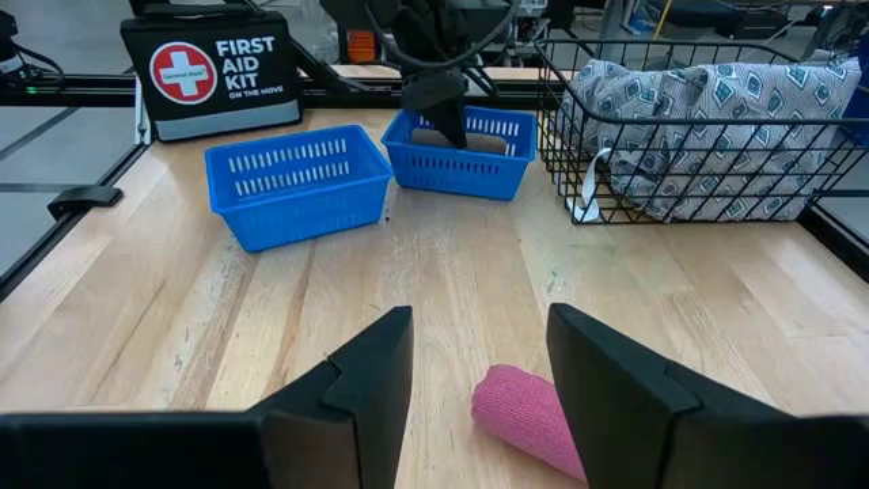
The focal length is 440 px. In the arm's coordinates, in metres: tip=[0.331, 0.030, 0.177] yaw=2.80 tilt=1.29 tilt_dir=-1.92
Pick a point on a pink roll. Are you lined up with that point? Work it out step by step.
Pink roll: pixel (537, 421)
Where the gripper would land if lowered vertically: below the image
Gap right in the image ≈ 0.044 m
Gap up in the image ≈ 0.060 m
Image right, in the arm's axes = (cos(yaw), sin(yaw)) = (cos(2.80), sin(2.80)) = (-0.942, 0.335)
Image up, in the arm's axes = (-sin(yaw), cos(yaw)) = (-0.335, -0.942)
Move = gap right · image right + gap up · image up = 0.044 · (-0.942, 0.335) + 0.060 · (-0.335, -0.942) = (-0.062, -0.042) m
New position = tip + move = (0.331, 0.030) + (-0.062, -0.042) = (0.269, -0.012) m
Distance to move = √((-0.062)² + (-0.042)²) = 0.075 m
Lined up (within 0.02 m)? 0.075 ≥ 0.02, so no
